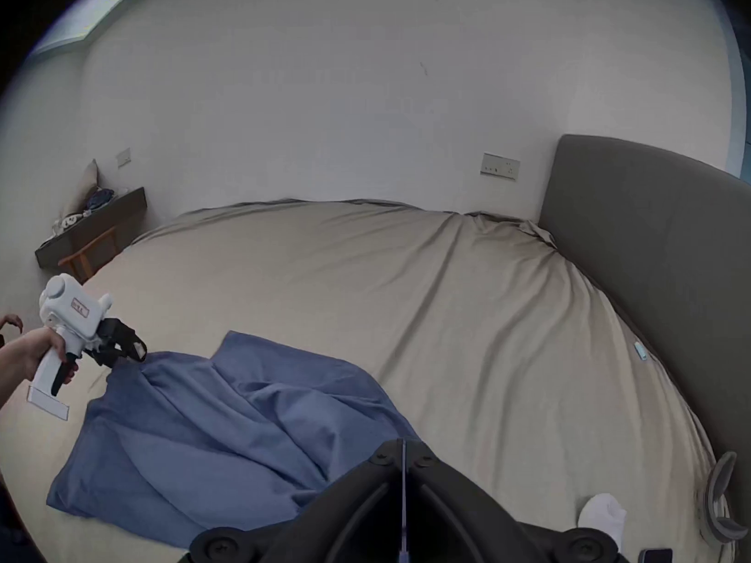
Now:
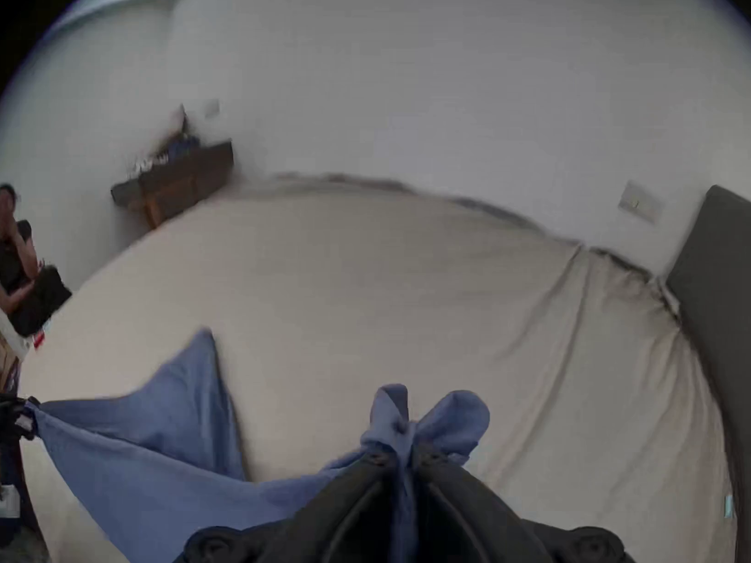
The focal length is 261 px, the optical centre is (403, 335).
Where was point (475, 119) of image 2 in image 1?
[351, 132]
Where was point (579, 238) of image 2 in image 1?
[453, 209]
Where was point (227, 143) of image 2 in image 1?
[140, 190]
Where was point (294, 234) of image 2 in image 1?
[221, 248]
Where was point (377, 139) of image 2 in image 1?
[273, 163]
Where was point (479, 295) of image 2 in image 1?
[369, 255]
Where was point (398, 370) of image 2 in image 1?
[319, 304]
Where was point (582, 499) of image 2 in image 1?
[474, 347]
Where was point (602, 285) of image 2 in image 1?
[473, 233]
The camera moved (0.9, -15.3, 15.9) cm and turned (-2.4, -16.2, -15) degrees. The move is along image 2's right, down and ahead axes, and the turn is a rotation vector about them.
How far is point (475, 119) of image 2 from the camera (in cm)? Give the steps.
In image 1: (351, 132)
Lens distortion: too large to triangulate
Depth by eye ≈ 68.4 cm
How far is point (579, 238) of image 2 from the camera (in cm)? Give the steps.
In image 1: (453, 209)
Lens distortion: too large to triangulate
Depth by eye ≈ 80.4 cm
